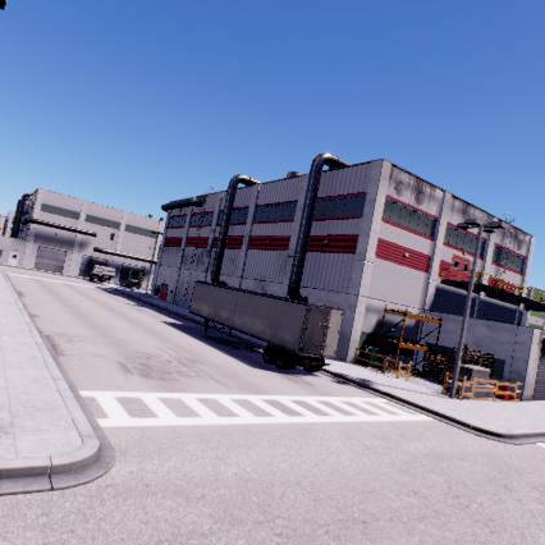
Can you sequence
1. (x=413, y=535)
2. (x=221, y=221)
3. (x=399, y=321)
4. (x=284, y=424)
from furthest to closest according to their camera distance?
1. (x=221, y=221)
2. (x=399, y=321)
3. (x=284, y=424)
4. (x=413, y=535)

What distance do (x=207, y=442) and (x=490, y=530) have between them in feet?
21.5

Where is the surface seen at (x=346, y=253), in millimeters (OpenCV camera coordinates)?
(5528, -1390, 31646)

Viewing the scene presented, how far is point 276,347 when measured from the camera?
78.6 feet

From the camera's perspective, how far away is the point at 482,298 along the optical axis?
39.6 meters

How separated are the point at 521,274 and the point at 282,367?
1313 inches

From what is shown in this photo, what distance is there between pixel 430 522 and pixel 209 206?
4692 centimetres

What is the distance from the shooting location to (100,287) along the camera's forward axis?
2492 inches

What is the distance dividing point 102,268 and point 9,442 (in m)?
68.1

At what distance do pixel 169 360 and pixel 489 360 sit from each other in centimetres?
2208

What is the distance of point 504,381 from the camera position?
2888 cm

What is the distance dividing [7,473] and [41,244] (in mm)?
79006

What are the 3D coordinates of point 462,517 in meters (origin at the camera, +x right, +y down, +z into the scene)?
(4.18, 5.43, 9.30)

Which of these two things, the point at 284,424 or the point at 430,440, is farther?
the point at 430,440

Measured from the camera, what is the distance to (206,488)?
8.08 metres

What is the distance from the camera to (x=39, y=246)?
7489cm

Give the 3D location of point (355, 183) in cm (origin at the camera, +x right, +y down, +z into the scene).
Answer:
(632, -688, 3230)

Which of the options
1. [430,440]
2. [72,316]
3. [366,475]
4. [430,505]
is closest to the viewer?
[430,505]

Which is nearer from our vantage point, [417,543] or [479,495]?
[417,543]

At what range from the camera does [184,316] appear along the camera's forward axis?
135 ft

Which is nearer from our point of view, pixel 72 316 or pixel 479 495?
pixel 479 495

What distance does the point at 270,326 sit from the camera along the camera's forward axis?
24.4 meters

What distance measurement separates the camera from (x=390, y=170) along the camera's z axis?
31.1 m
